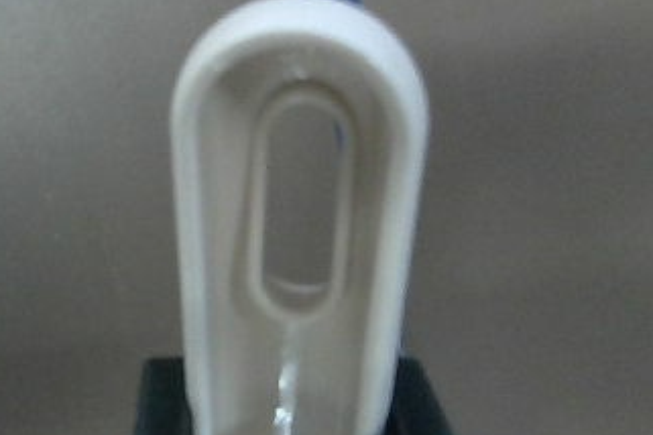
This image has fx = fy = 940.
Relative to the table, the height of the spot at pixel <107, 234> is zero centimetres.
